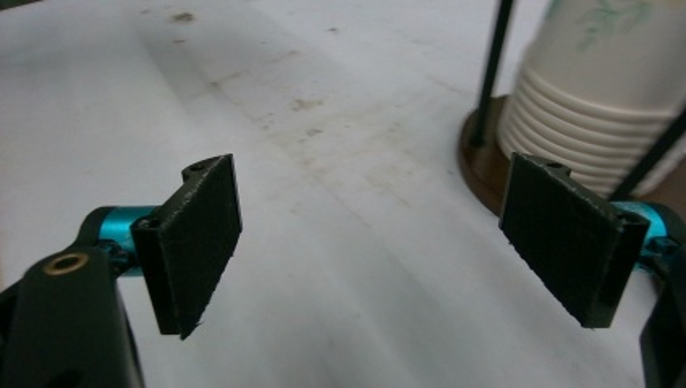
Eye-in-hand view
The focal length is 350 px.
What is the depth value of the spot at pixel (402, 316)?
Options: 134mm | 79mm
134mm
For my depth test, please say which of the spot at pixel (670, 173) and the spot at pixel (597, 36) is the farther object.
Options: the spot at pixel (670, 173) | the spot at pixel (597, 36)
the spot at pixel (670, 173)
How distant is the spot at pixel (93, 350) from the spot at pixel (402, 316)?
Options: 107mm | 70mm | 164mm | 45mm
107mm
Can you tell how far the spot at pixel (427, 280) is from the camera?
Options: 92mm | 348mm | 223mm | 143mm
143mm
